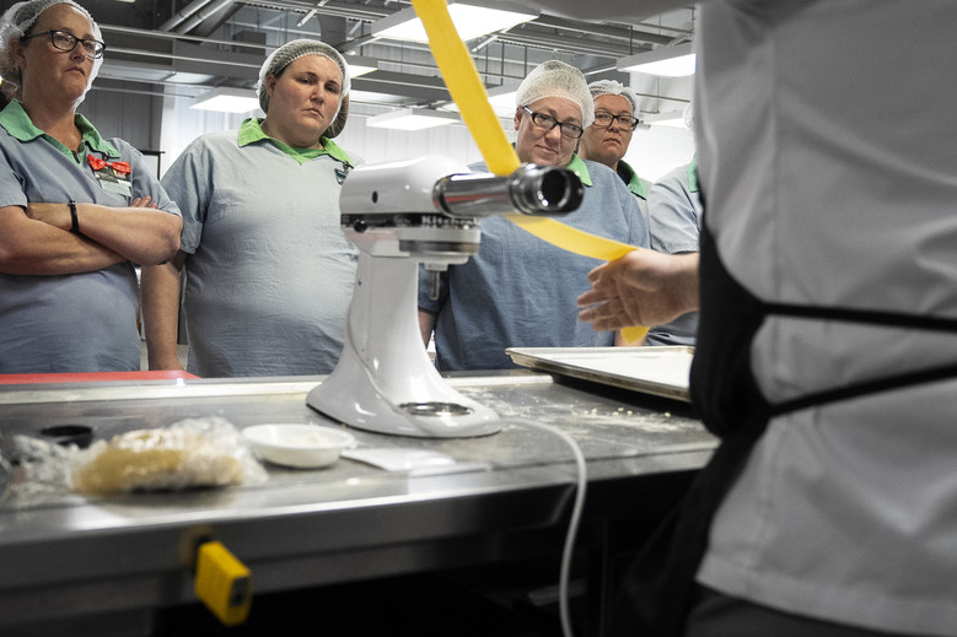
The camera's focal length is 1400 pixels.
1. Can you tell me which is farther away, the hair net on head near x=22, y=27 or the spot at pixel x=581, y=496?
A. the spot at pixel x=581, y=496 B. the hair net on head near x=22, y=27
B
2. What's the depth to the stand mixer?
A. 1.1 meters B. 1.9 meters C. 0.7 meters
B
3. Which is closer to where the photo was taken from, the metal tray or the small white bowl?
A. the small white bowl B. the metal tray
A
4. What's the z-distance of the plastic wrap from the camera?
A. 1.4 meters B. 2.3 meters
A
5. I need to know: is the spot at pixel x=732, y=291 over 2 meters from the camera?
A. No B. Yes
A
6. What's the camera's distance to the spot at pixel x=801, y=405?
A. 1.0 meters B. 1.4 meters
B
